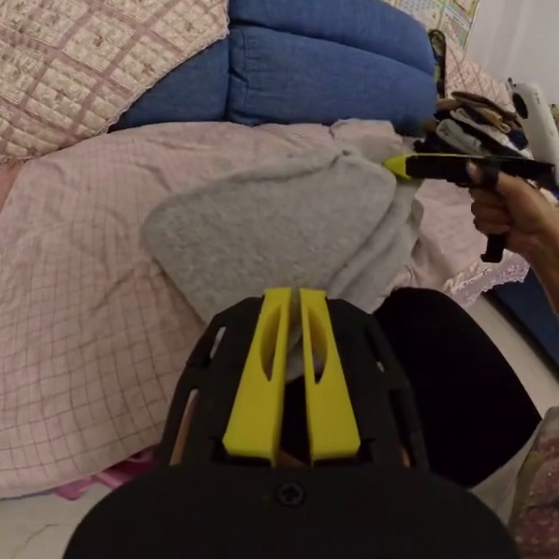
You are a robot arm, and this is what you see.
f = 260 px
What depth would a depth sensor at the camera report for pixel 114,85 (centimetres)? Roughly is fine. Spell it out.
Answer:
sixty-four centimetres
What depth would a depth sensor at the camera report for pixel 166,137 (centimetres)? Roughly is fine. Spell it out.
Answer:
seventy-seven centimetres
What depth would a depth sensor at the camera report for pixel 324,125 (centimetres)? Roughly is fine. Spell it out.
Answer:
one hundred twelve centimetres
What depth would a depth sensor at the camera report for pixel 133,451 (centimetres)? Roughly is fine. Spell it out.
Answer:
twenty-three centimetres
